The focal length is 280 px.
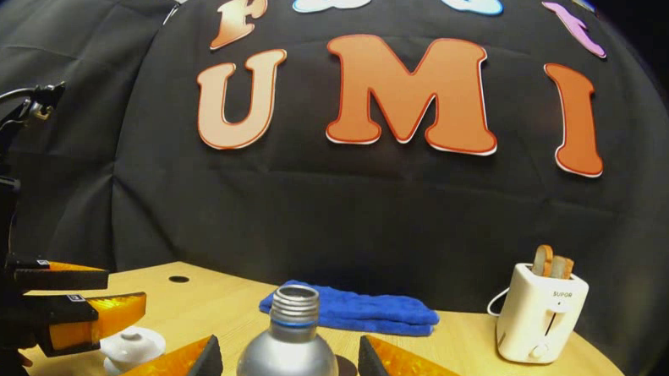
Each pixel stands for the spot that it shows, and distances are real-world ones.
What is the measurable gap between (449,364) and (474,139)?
1.447 ft

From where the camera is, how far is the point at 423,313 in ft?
1.394

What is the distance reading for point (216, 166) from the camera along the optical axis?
611 mm

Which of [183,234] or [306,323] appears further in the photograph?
[183,234]

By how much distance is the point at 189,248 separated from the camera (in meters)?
0.629

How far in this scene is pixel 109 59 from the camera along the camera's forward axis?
0.568m

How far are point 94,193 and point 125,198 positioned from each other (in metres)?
0.133

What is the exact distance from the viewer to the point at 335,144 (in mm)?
548

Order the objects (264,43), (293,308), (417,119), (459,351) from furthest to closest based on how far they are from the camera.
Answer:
(264,43), (417,119), (459,351), (293,308)

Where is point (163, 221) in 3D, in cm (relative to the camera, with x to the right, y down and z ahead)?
(-46.7, 9.4, 62.9)

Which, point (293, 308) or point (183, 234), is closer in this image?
point (293, 308)

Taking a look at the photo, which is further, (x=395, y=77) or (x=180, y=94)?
(x=180, y=94)

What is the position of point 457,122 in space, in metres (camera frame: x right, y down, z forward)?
(0.242, -0.149, 0.476)

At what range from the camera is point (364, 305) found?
0.454 m

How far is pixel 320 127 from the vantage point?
555 mm

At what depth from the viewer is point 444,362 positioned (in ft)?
0.998

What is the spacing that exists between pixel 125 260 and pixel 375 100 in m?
0.841

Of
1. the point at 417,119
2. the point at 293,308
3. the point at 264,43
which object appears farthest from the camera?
the point at 264,43

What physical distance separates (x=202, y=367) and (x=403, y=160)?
0.496 m

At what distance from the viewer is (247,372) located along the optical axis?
11.0 centimetres

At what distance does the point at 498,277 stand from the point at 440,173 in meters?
0.283

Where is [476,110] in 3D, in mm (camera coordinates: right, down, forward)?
(285, -183, 463)

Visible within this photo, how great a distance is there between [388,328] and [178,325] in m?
0.357
